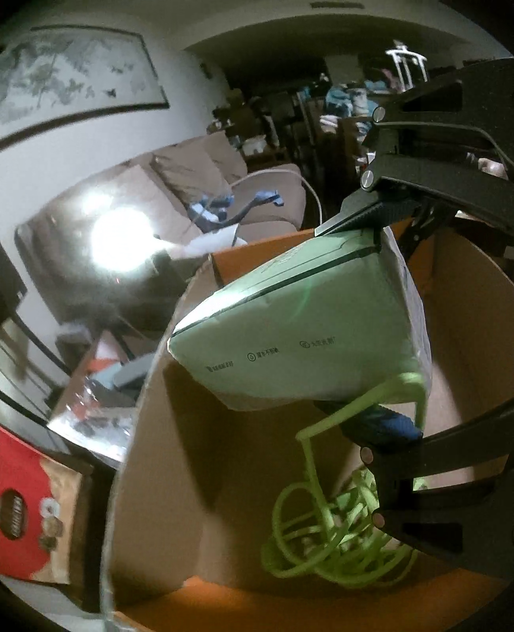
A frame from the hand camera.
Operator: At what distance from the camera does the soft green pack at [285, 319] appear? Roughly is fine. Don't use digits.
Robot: Nine centimetres.
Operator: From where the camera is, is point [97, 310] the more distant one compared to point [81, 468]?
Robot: Yes.
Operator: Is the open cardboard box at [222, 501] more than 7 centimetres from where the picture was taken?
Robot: Yes.
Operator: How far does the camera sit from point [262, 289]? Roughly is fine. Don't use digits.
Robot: Nine centimetres.
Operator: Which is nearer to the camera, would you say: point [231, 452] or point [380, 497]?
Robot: Point [380, 497].
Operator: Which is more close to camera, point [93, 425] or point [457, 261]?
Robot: Point [457, 261].
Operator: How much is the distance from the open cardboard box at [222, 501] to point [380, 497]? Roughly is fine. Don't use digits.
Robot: Thirteen centimetres.
